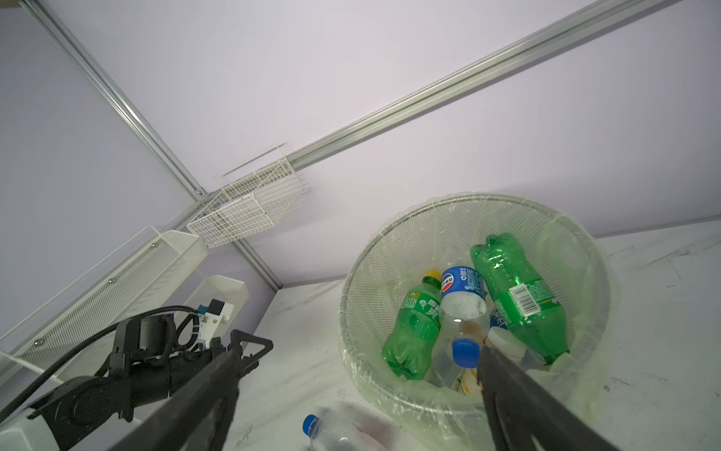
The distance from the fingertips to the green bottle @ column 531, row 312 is 27.0 centimetres.
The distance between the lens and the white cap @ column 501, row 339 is 30.0 centimetres.
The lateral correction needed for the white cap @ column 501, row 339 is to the right.
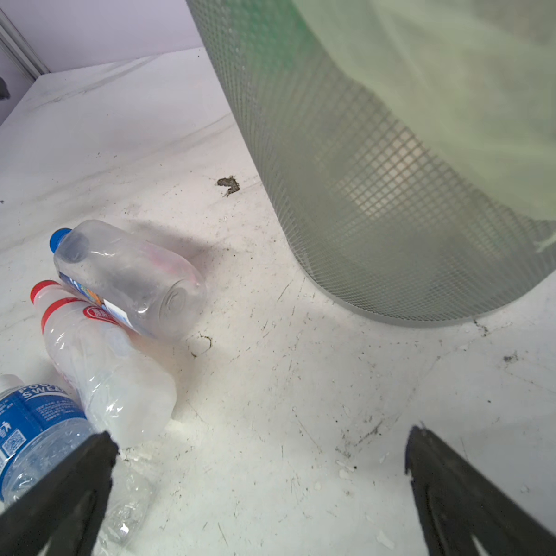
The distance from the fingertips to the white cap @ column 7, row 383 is 25.6 centimetres.
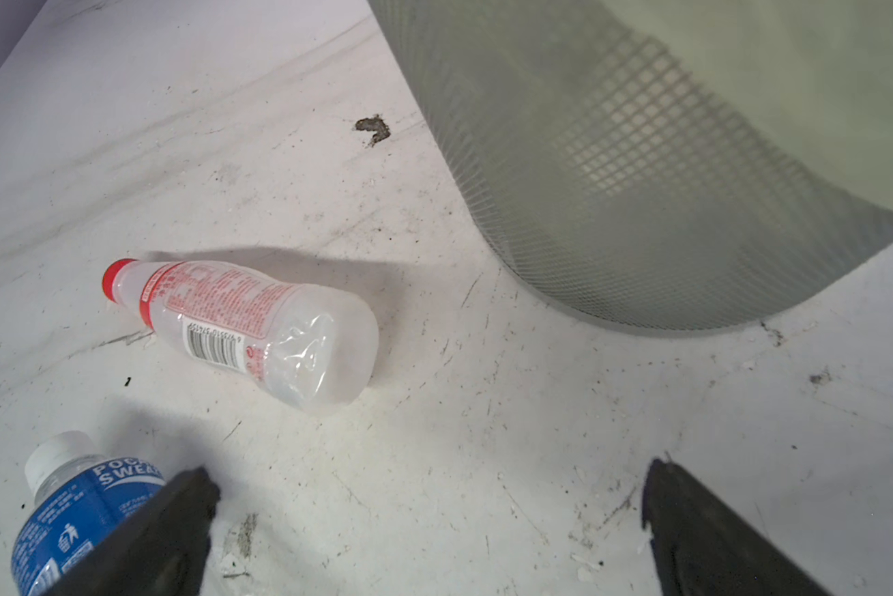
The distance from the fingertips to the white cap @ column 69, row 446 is 24.2 centimetres.
